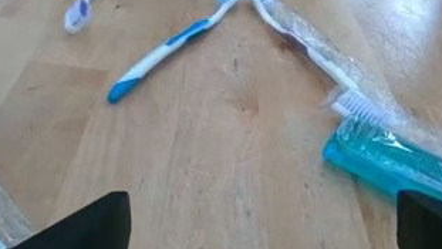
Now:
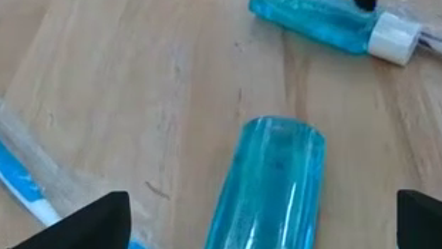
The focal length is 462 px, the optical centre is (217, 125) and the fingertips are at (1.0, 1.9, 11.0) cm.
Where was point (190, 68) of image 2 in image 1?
[261, 211]
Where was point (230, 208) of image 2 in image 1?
out of view
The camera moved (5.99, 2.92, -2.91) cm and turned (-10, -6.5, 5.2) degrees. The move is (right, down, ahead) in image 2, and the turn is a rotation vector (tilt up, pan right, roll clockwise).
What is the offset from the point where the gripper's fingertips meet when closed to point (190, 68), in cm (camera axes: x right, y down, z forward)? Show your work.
Same point in image 1: (261, 211)
Lens distortion: small
Corrected for the turn = (261, 211) rotated by (10, 6.5, -5.2) degrees = (318, 124)
Disparity in x = 318 - 190 = 128 px
Pixels from centre = 318 - 217 = 101 px
Depth = (focal length * move right - pixels from centre * move ahead) / disparity = (462 * 5.99 - 101 * (-2.91)) / 128 = (2767.38 - (-293.91)) / 128 = 3061.29 / 128 = 23.9 cm
Right of the camera = (x - centre x) * depth / focal length = (190 - 217) * 23.9 / 462 = -1.4 cm
Down from the camera = (y - centre y) * depth / focal length = (68 - 125) * 23.9 / 462 = -2.9 cm
From the fingertips = (right, down, depth) - fingertips = (-1.4, -2.9, 23.9) - (1.0, 1.9, 11.0) = (-2.4, -4.8, 12.9) cm
Would closing now pinch that exact spot? no
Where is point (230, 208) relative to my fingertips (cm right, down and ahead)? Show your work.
Same point in image 1: out of view, so can't triangulate
Estimated depth ~ 16.4 cm
Right of the camera = (x - centre x) * depth / focal length = (230 - 217) * 16.4 / 462 = 0.5 cm
Down from the camera = (y - centre y) * depth / focal length = (208 - 125) * 16.4 / 462 = 2.9 cm
From the fingertips = (right, down, depth) - fingertips = (0.5, 2.9, 16.4) - (1.0, 1.9, 11.0) = (-0.5, 1.0, 5.4) cm
Would closing now pinch that exact spot? no
